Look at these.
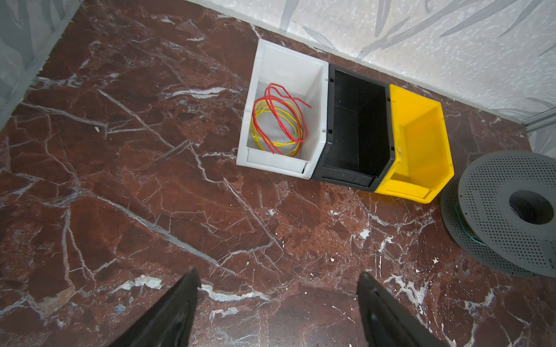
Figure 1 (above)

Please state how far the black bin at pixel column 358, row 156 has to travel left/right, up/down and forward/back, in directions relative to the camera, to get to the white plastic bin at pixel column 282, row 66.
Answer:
Left by 15.1 cm, up by 14.0 cm, back by 5.0 cm.
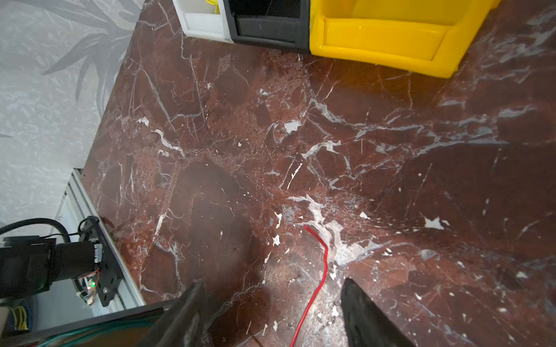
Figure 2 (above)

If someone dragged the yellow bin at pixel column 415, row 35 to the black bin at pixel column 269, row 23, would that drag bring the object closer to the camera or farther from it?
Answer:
Farther.
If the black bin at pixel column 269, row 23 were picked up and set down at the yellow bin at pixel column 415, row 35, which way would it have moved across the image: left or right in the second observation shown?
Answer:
Right.
